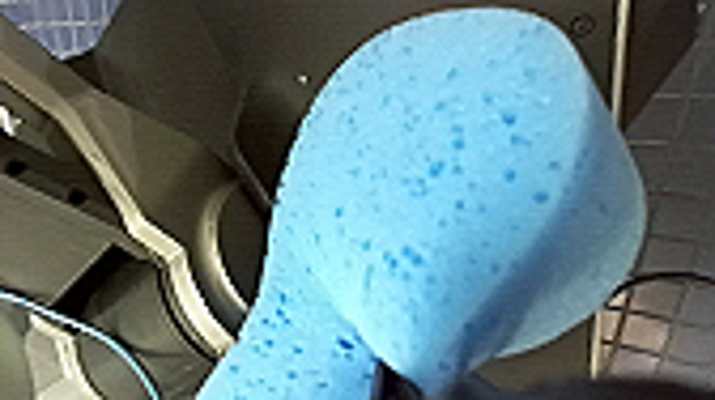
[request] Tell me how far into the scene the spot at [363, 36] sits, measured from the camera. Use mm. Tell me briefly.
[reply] Estimated at 216 millimetres.
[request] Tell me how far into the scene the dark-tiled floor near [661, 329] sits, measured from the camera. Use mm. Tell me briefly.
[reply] Estimated at 446 millimetres.
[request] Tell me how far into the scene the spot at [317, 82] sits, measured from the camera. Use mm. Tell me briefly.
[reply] Estimated at 239 millimetres.
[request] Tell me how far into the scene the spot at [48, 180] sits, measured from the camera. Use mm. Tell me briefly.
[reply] Estimated at 181 millimetres.
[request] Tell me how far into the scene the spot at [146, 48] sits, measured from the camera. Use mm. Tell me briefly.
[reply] Estimated at 358 millimetres.
